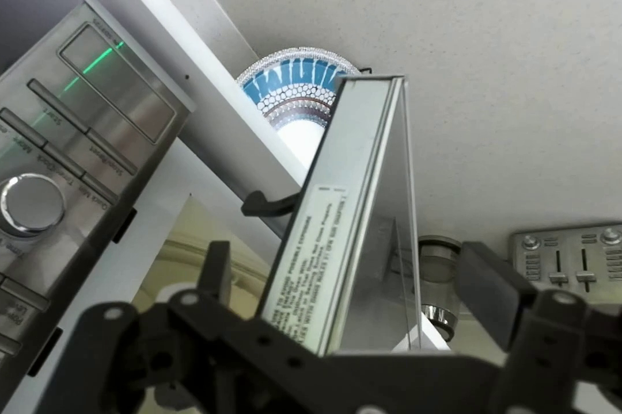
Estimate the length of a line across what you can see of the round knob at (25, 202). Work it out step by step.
Actual size: about 2.7 cm
Endpoints: (12, 177), (41, 233)
Apparent size = sqrt((41 - 12)^2 + (233 - 177)^2) = 63 px
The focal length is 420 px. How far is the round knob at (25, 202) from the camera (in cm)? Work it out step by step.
Distance from the camera = focal length * actual size / apparent size = 420 * 2.7 / 63 = 18.0 cm
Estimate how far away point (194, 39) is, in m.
0.273
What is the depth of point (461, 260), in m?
0.157
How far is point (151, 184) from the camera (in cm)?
28.5
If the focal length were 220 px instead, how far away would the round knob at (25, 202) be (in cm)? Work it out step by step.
Distance from the camera = focal length * actual size / apparent size = 220 * 2.7 / 63 = 9.4 cm
